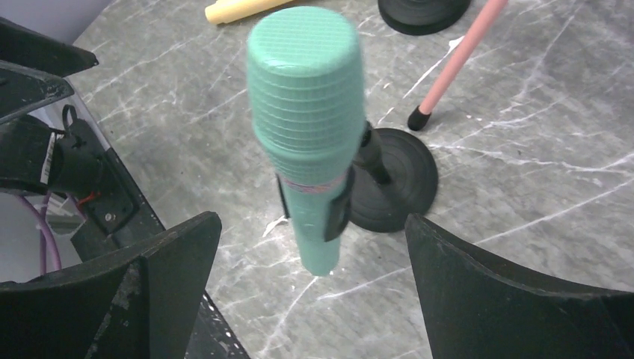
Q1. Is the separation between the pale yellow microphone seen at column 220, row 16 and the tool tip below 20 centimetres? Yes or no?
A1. no

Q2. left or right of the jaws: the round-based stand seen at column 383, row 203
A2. Right, judging by the image.

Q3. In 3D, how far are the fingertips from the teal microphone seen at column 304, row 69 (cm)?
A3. roughly 7.4 centimetres

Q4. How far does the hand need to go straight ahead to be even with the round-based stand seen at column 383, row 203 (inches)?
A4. Still 4.6 inches.

